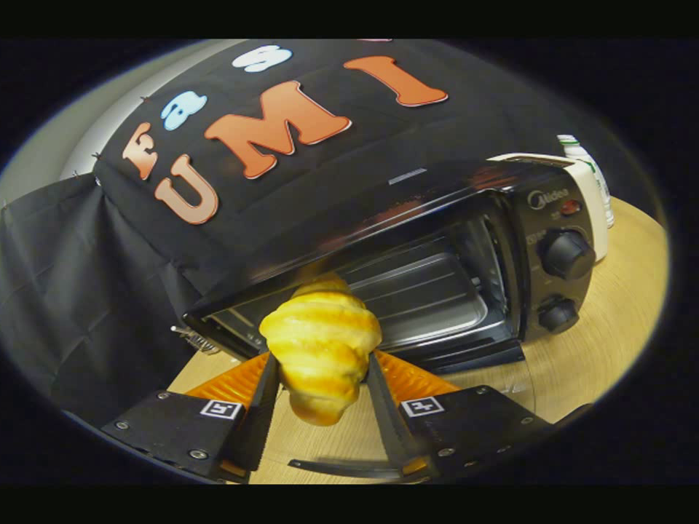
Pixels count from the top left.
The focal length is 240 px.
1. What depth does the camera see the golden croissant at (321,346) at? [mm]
Approximately 119 mm.
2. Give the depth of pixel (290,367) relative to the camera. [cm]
Its depth is about 11.9 cm.
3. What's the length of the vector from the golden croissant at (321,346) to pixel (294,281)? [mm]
My estimate is 53 mm.
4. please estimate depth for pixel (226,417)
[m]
0.055 m from the camera.
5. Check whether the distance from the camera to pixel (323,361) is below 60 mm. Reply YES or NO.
NO
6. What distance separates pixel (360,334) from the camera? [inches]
Looks like 5.1 in.
